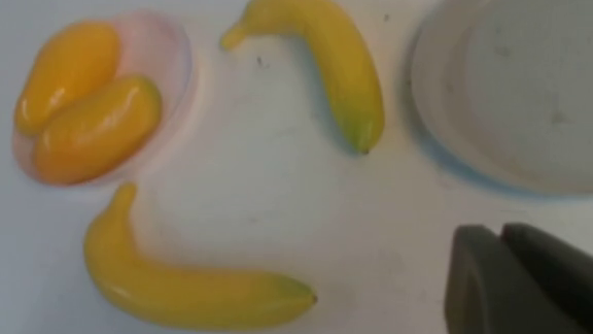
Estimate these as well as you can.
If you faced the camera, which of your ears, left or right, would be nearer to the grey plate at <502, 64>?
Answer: left
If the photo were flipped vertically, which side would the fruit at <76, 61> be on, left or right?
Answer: left
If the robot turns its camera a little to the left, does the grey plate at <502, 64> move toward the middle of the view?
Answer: no
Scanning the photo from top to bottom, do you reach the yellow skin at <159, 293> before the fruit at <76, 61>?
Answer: no
